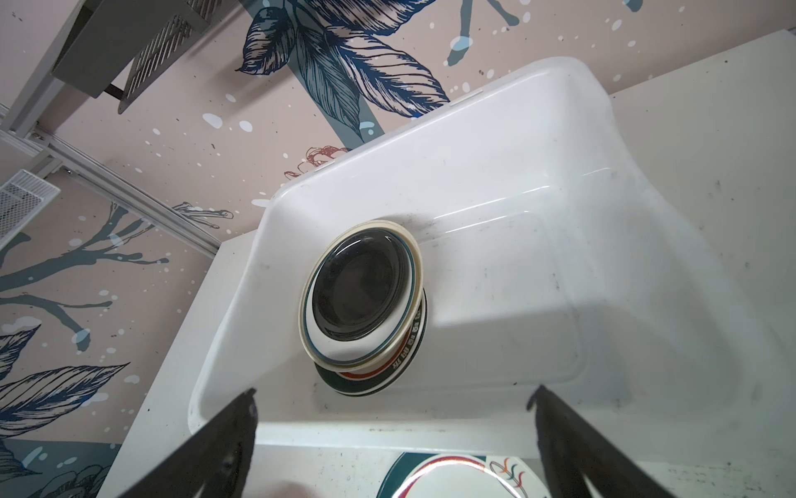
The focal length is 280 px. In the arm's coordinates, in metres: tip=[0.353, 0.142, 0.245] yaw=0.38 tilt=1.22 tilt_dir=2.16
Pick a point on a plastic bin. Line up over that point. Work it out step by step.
Plastic bin: at (516, 172)
Where the gripper would land: (470, 437)
Gap right in the image ≈ 0.083 m
Gap up in the image ≈ 0.279 m
Image right, in the arm's axes = (cos(yaw), sin(yaw)) = (cos(0.38), sin(0.38)) = (0.929, 0.371)
Image up, in the arm's axes = (-sin(yaw), cos(yaw)) = (-0.371, 0.929)
Move = gap right * image right + gap up * image up = 0.083 * (0.929, 0.371) + 0.279 * (-0.371, 0.929) = (-0.026, 0.290) m
New position = tip + move = (0.353, 0.142) + (-0.026, 0.290) = (0.327, 0.432) m
Length of the move = sqrt((-0.026)^2 + 0.290^2) = 0.291 m
Lined up before the move (within 0.02 m)? 0.291 >= 0.02, so no
